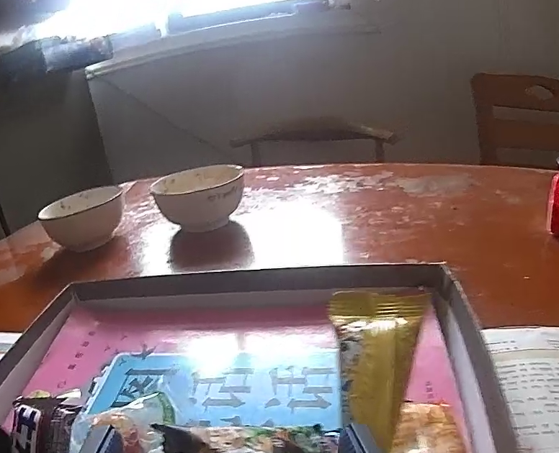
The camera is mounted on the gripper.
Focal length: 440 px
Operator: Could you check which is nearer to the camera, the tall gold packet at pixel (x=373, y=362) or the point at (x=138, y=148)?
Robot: the tall gold packet at pixel (x=373, y=362)
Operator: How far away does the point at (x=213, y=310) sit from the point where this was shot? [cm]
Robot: 32.9 cm
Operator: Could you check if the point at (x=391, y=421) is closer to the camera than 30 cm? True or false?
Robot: true
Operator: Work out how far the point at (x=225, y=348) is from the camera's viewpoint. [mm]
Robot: 287 mm
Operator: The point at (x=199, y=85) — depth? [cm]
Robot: 132.7 cm
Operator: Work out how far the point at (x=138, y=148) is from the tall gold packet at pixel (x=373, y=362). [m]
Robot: 1.385 m
